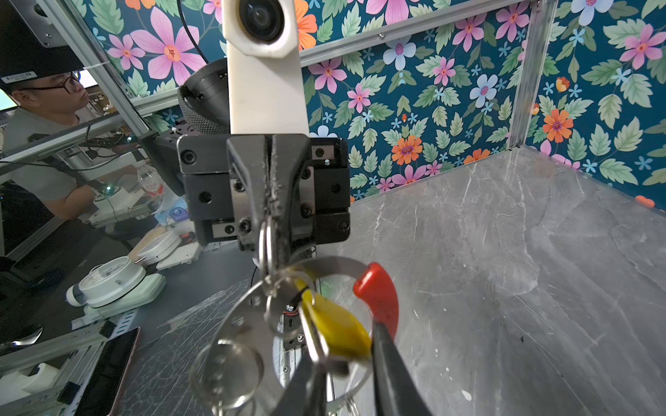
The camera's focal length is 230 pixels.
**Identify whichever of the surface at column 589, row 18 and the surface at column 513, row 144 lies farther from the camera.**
Looks like the surface at column 513, row 144.

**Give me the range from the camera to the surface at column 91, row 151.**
59.7 centimeters or so.

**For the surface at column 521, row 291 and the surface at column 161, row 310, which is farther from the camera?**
the surface at column 161, row 310

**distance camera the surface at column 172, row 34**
Approximately 48.5 centimeters.

